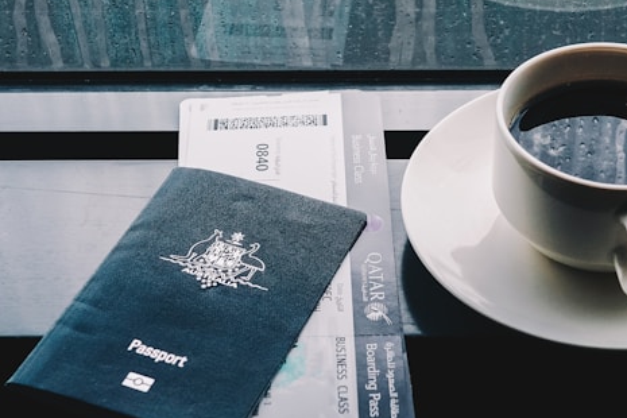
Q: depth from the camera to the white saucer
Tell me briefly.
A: That's 0.471 m.
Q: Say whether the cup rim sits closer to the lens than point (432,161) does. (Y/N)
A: Y.
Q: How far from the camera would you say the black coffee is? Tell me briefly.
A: 0.499 m, roughly.
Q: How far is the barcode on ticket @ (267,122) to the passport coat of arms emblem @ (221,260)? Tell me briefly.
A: About 0.082 m apart.
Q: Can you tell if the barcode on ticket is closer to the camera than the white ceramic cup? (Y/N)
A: N.
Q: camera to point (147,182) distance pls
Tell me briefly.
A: It's 0.554 m away.
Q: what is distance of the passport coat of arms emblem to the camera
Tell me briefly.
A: Depth: 0.507 m.
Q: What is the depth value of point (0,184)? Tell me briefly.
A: It's about 0.558 m away.
